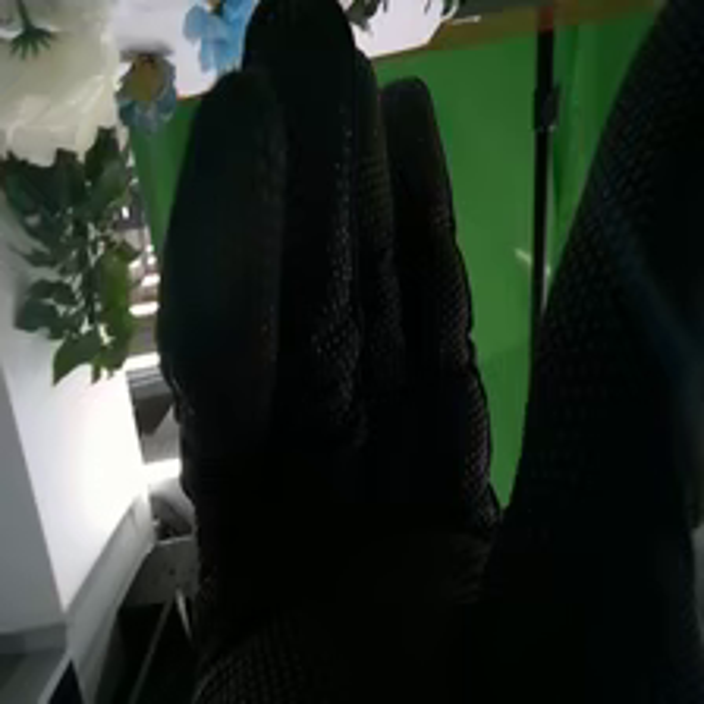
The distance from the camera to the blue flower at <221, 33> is 0.21 m.
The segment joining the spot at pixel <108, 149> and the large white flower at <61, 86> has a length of 3.08 m.
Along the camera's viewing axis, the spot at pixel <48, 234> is 2.59 m out.
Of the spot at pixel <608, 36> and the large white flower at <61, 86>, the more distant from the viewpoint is the spot at pixel <608, 36>.
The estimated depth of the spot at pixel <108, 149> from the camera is 2.63 m.
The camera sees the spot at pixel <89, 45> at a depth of 0.19 m.
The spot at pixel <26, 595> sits 2.69 m from the camera.
